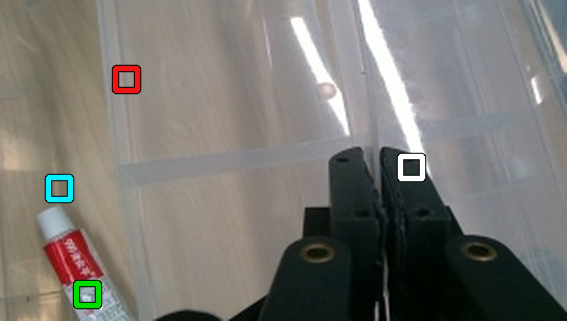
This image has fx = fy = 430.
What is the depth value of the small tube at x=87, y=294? Roughly 0.243 m from the viewpoint.
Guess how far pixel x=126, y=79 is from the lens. About 0.296 m from the camera.
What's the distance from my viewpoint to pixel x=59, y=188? It's about 0.273 m away.
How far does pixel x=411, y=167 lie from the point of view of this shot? 0.095 m from the camera.
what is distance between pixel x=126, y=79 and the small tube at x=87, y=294 That's roughly 0.137 m.
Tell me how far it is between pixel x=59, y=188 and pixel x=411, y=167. Around 0.242 m, point to point.
